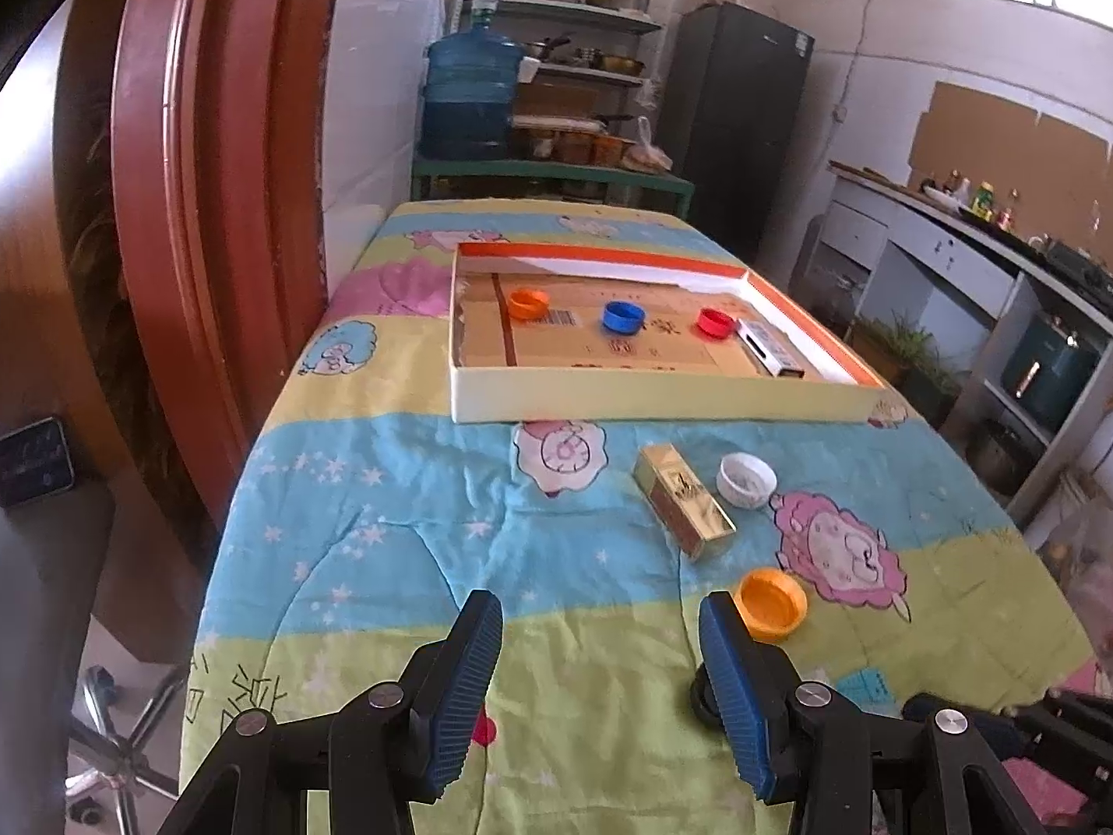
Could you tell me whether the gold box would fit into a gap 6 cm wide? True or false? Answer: true
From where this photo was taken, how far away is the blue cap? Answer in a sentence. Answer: The blue cap lies at roughly 35.2 cm from the camera.
